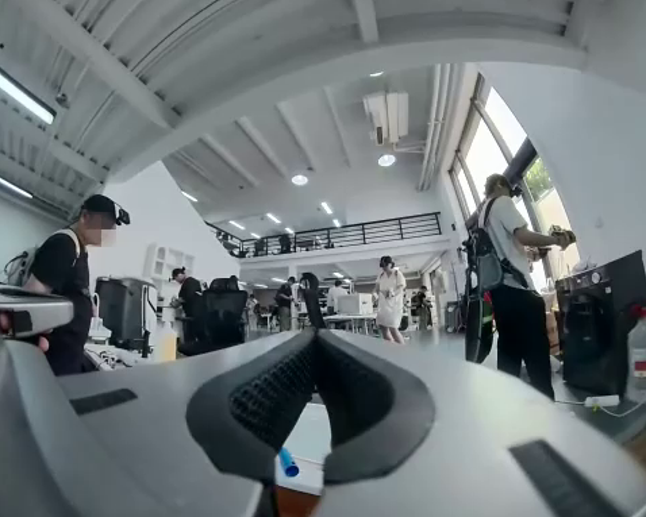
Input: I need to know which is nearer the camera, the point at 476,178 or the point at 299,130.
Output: The point at 476,178
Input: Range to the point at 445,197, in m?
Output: 5.74 m
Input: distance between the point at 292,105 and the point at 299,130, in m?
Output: 0.88 m
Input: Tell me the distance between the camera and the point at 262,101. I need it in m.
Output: 1.34 m
